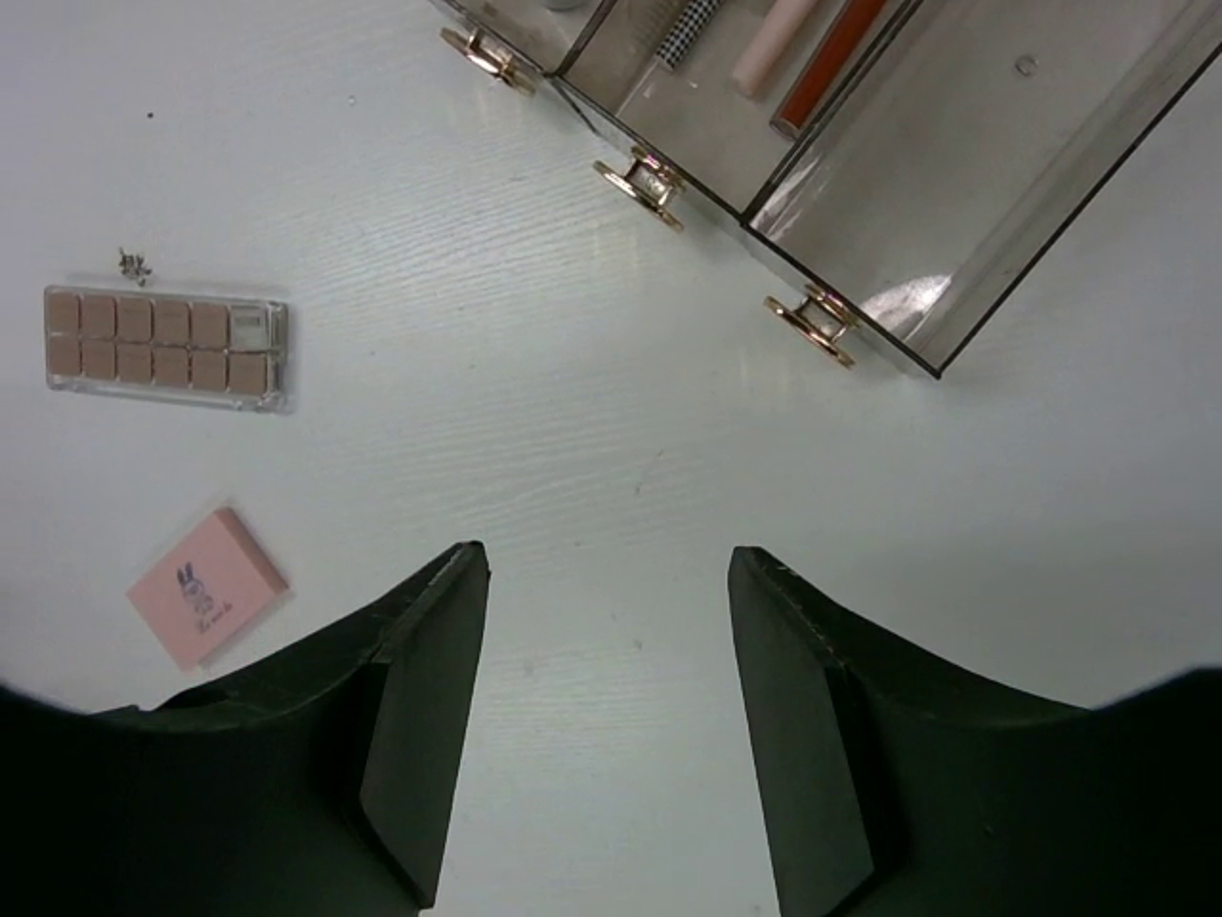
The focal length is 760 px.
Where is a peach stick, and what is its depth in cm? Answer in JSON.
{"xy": [774, 42], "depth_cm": 27.8}
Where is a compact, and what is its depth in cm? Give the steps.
Pixel: (207, 587)
Edges: (175, 547), (240, 631)
Size in the image = √((240 − 175)² + (631 − 547)²) = 106 px
Actual size ≈ 5.3 cm
Distance = focal length × actual size / size in the image = 760 × 5.3 / 106 = 38.0 cm
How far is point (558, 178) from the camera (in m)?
0.313
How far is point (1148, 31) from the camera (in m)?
0.260
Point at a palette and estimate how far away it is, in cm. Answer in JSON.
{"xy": [168, 346], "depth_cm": 35.3}
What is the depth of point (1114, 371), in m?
0.275
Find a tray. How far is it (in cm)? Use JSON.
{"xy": [955, 191], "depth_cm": 27.9}
